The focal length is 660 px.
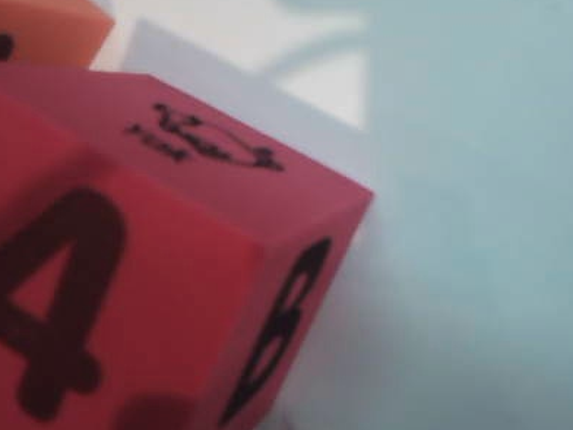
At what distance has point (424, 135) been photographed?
0.117 meters

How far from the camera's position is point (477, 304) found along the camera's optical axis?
0.387 ft

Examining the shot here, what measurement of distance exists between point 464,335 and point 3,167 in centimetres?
8.0

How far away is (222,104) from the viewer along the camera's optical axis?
0.130m

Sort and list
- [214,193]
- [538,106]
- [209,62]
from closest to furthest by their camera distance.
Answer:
[214,193]
[538,106]
[209,62]

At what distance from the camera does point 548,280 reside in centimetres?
11.3

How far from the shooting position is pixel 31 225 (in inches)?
3.43

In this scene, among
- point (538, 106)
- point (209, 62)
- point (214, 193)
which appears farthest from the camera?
point (209, 62)

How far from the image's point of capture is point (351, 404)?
13.0 centimetres

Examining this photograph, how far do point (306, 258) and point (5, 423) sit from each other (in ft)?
0.146

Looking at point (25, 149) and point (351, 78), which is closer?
point (25, 149)

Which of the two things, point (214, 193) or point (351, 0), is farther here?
point (351, 0)

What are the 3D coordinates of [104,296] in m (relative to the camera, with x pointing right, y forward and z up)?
(-0.022, 0.085, -0.010)

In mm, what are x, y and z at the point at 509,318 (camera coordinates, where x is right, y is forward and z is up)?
(40, 116, -19)

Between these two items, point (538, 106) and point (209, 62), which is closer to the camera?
point (538, 106)

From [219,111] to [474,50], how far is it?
0.049m

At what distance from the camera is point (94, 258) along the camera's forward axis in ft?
0.278

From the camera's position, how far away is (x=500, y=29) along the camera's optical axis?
0.109m

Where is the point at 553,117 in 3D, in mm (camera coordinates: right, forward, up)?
(45, 108, 16)

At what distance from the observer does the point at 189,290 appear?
81 mm

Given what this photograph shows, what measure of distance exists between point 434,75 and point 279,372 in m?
0.060

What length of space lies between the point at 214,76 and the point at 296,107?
0.69 inches
